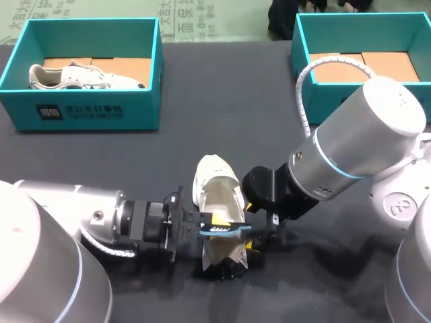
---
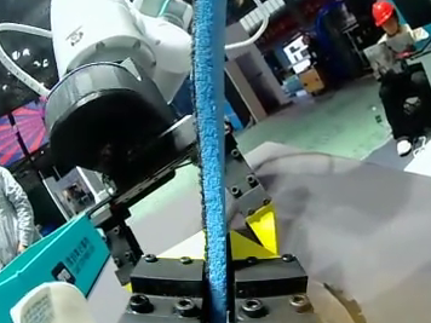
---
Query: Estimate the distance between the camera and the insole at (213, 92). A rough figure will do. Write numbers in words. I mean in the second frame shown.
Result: seven centimetres
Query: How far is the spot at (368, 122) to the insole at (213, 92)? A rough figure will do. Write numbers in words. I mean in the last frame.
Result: two hundred eighty-four centimetres
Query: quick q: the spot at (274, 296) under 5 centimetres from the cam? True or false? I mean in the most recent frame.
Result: false
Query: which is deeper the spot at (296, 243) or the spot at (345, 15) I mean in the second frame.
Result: the spot at (345, 15)
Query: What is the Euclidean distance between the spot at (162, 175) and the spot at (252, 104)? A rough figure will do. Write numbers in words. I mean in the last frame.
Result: five hundred eighty-six centimetres
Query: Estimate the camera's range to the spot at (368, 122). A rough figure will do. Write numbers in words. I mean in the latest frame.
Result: two hundred thirty-six centimetres
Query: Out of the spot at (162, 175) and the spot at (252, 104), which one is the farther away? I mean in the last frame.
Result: the spot at (252, 104)
